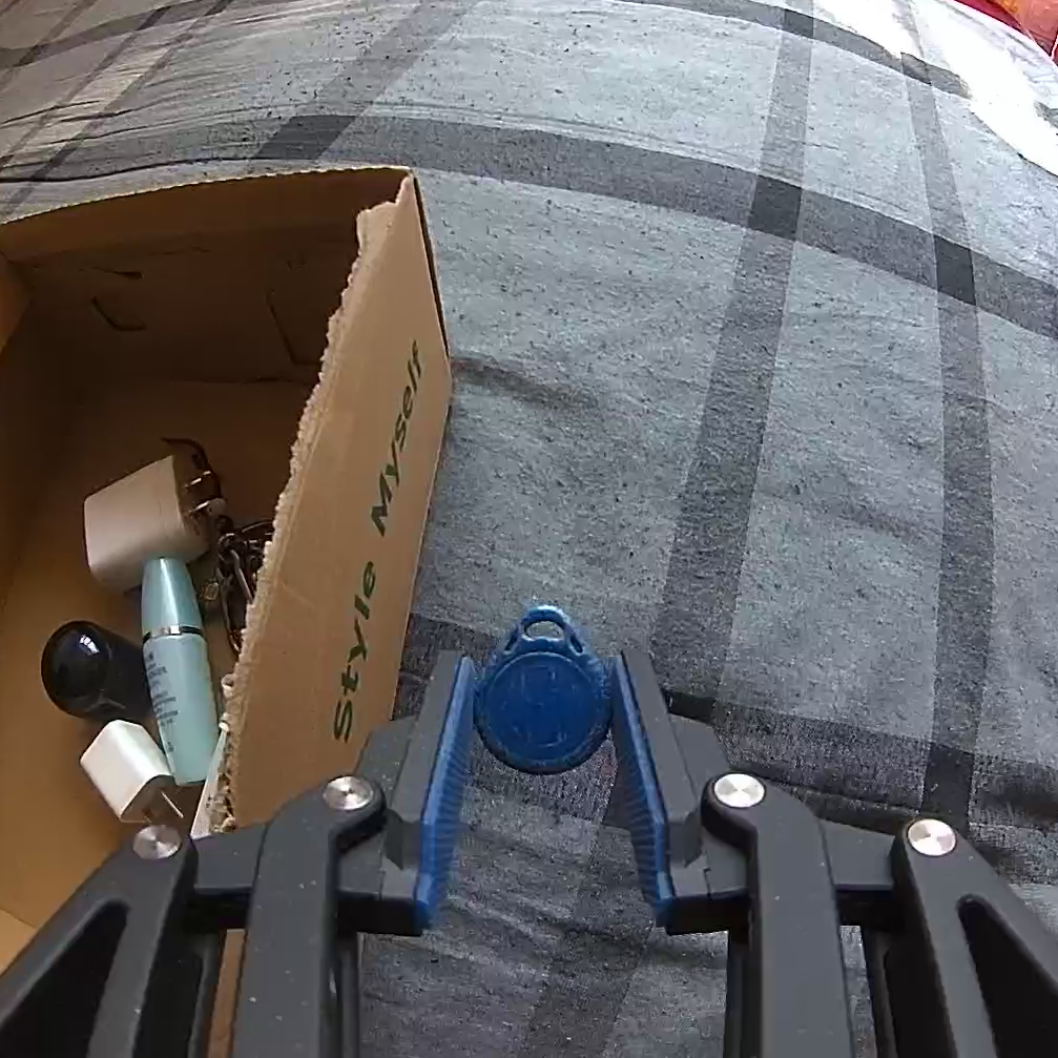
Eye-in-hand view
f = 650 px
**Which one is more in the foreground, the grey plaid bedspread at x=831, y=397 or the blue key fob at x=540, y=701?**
The blue key fob

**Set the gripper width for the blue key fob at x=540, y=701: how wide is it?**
3 centimetres

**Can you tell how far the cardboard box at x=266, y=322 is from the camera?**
24 centimetres

